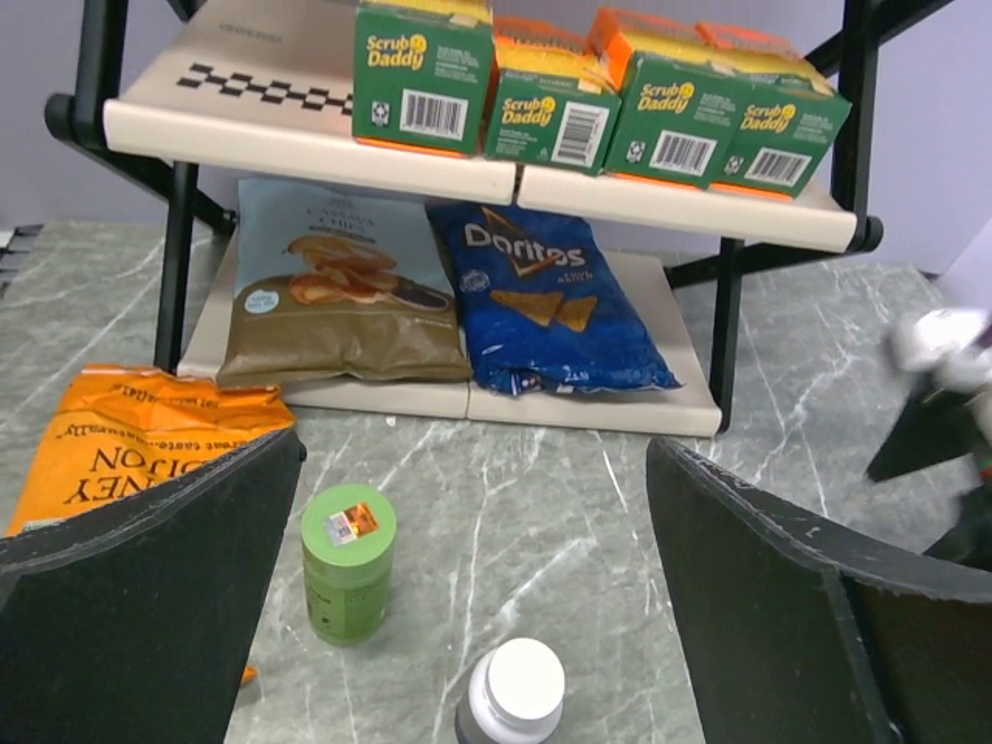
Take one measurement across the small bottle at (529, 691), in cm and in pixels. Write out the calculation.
Real size: about 5.0 cm
Endpoints: (467, 691), (563, 691)
Size in pixels = 563 - 467 = 96 px
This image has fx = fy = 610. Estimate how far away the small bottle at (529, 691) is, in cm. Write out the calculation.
Depth = focal length * real size / size in pixels = 610 * 5.0 / 96 = 31.8 cm
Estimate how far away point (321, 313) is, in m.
0.48
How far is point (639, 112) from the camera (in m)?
0.35
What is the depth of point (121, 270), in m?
0.57
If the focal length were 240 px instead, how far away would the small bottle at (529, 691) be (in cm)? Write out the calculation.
Depth = focal length * real size / size in pixels = 240 * 5.0 / 96 = 12.5 cm
